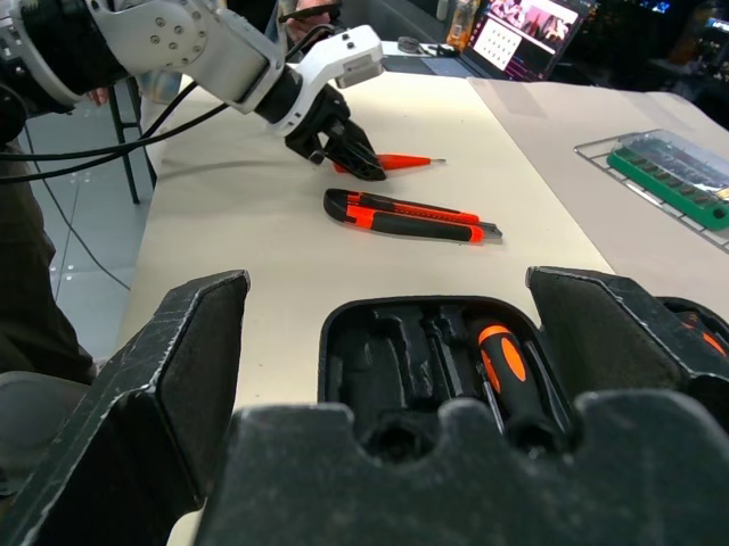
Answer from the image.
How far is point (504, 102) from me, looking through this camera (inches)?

27.2 in

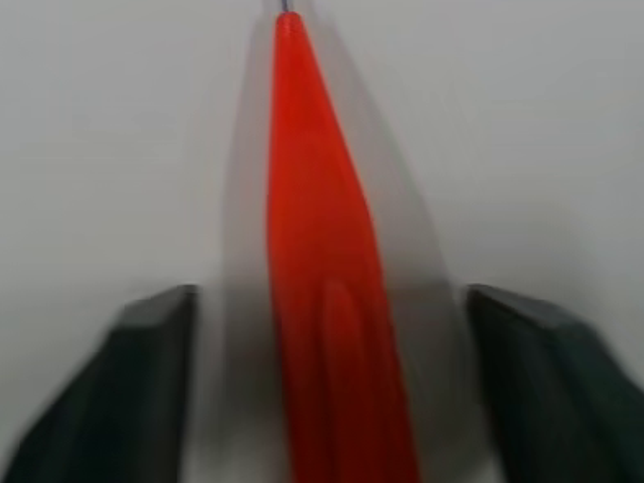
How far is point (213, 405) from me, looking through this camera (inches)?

3.9 in

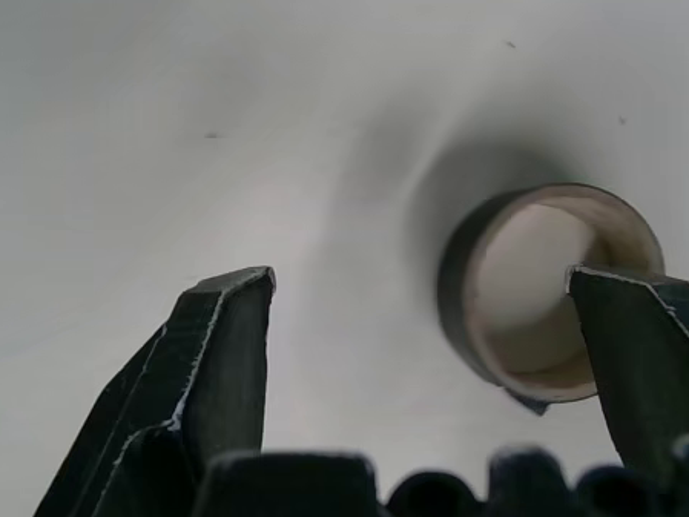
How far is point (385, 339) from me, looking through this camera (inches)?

5.6 in

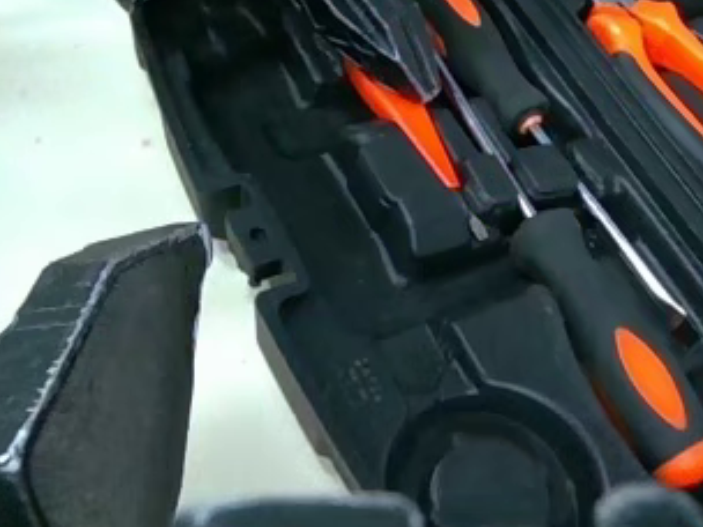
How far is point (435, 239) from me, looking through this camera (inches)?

10.7 in

